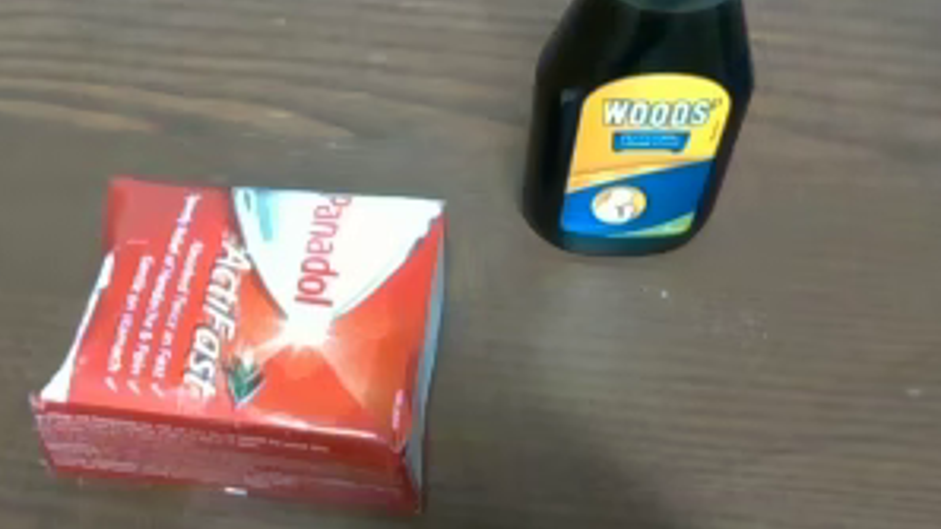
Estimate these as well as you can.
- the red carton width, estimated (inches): 3.1
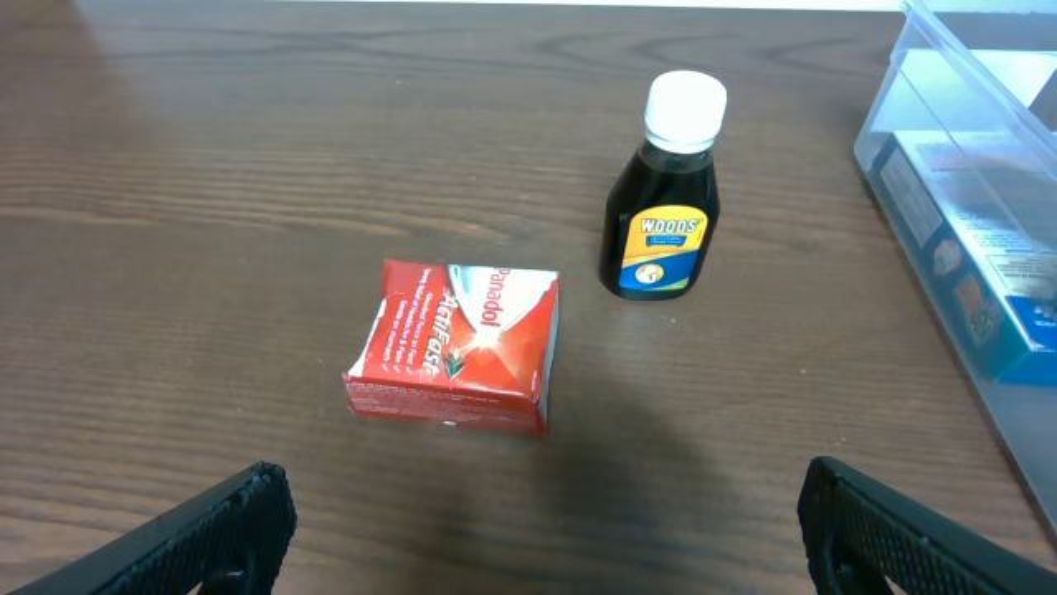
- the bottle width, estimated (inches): 1.7
